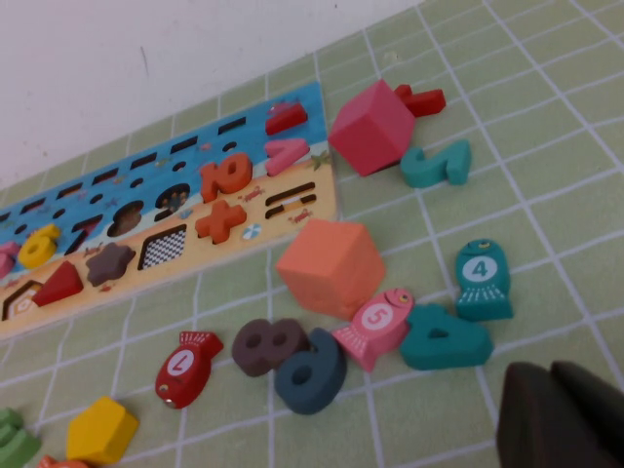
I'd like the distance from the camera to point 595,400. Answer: approx. 3.8 inches
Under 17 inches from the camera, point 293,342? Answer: yes
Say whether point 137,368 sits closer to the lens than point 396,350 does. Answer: no
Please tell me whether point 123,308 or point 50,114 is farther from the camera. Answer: point 50,114
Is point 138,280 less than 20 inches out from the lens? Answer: yes
